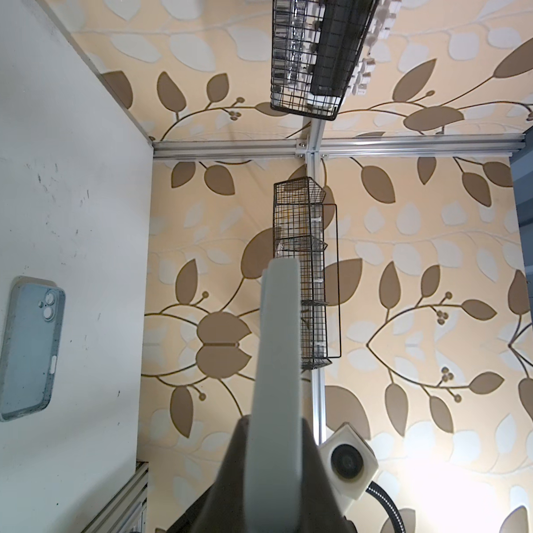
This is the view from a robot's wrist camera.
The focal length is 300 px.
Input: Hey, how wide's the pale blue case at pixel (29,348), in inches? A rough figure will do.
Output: 3 inches
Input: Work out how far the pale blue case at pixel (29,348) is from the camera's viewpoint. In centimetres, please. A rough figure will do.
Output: 37 centimetres
